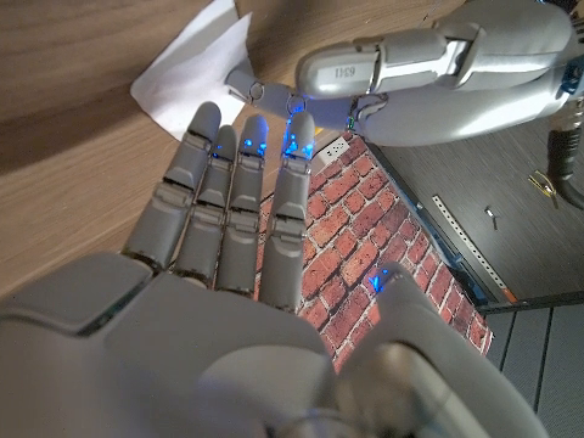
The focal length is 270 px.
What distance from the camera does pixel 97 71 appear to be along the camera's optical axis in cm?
11.6

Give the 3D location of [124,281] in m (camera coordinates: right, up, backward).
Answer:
(-0.042, -0.015, -0.063)

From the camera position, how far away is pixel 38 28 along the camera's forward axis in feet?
0.29

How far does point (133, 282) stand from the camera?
0.211 ft

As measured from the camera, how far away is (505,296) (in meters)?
1.99

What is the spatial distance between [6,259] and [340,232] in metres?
0.78

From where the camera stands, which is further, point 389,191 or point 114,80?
point 389,191

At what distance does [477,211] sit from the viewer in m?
1.86

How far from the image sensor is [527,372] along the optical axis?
1.60m

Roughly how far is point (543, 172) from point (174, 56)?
2.00 metres

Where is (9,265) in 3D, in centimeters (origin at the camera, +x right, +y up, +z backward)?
(-20.2, -3.1, -17.0)

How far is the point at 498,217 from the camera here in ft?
5.93

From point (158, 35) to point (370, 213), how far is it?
0.91 m

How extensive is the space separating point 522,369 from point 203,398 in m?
2.16

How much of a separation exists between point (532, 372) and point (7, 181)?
2.18 m

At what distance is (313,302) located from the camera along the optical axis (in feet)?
2.35

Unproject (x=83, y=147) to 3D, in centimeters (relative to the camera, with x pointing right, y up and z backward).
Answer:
(-11.9, 3.8, -14.3)

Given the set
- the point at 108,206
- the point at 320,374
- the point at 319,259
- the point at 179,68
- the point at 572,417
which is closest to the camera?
the point at 320,374

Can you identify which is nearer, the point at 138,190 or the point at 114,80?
the point at 114,80

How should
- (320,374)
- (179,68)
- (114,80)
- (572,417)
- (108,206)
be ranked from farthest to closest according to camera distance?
(572,417) > (108,206) > (179,68) > (114,80) > (320,374)

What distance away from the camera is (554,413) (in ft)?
4.51

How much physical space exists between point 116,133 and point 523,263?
7.501 ft
